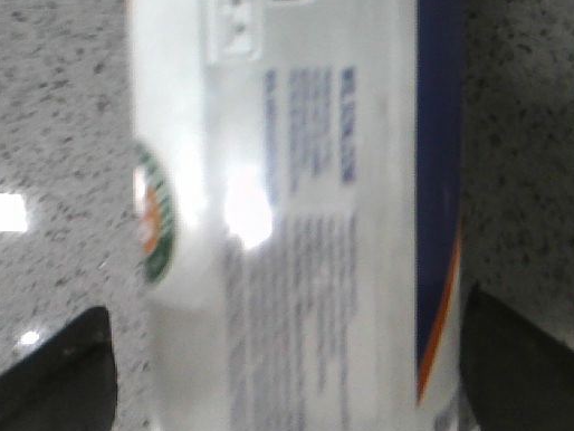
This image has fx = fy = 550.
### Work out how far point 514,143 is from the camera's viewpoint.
153 millimeters

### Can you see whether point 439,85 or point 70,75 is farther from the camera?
Point 70,75

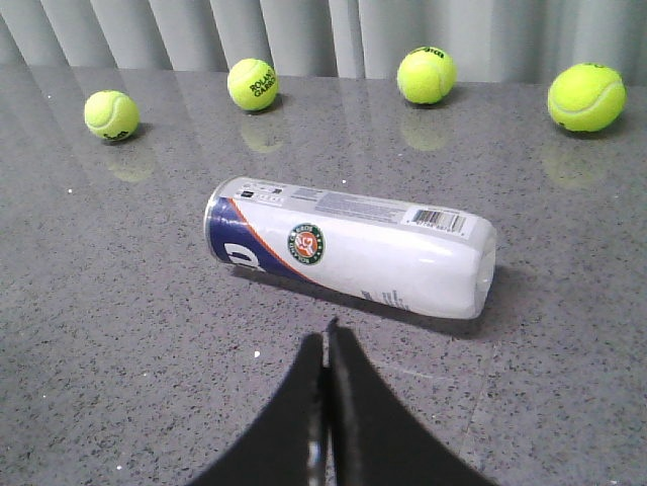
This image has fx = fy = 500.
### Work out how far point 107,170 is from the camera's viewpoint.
621 millimeters

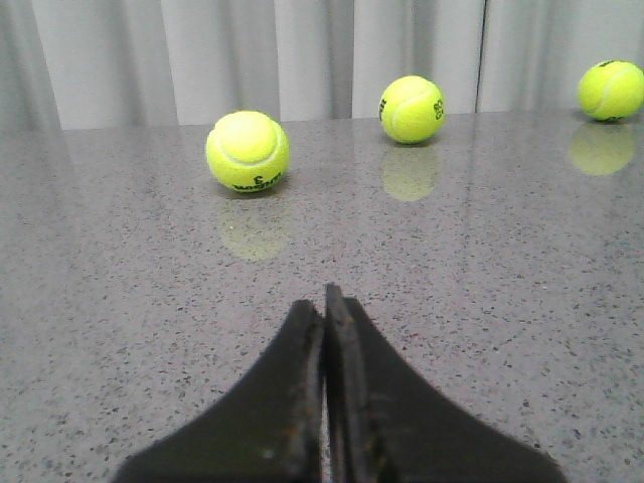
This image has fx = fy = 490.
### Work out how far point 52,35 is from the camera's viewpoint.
615 millimeters

